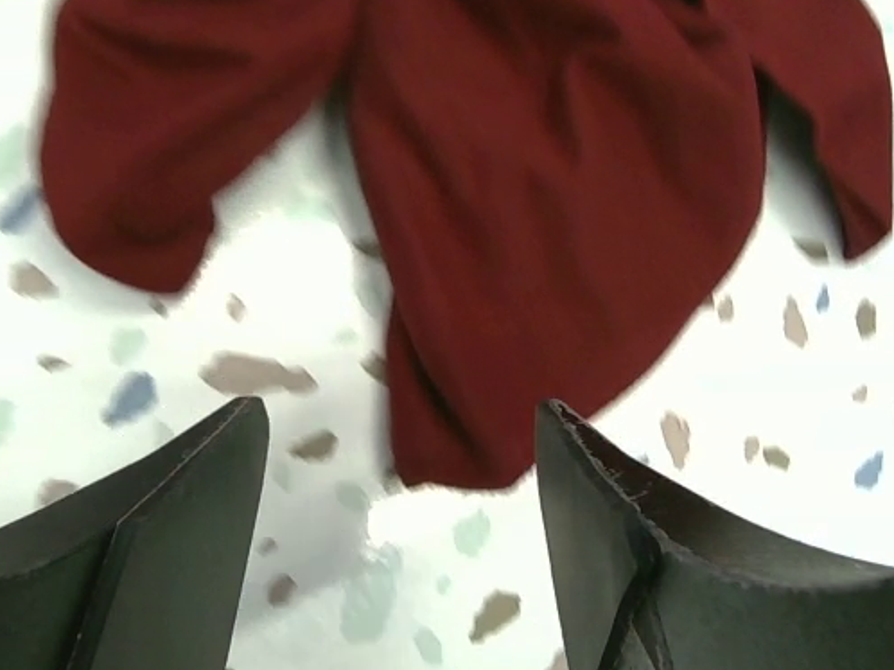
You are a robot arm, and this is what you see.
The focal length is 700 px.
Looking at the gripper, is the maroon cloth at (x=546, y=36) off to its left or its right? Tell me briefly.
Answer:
Right.
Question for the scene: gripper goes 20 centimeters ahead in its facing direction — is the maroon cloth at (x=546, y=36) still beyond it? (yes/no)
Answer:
No.
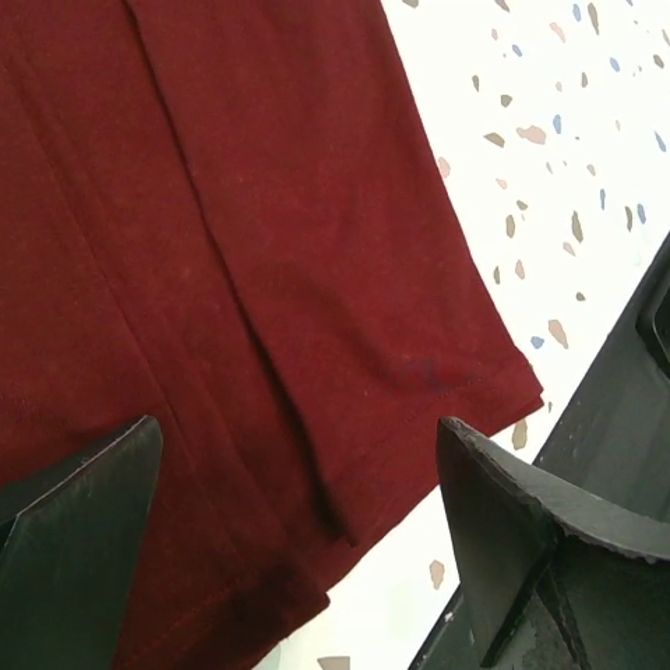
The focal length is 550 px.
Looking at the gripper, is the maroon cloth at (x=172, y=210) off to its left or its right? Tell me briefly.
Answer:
Left.
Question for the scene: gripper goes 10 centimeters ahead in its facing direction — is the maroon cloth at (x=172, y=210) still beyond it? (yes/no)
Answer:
No.
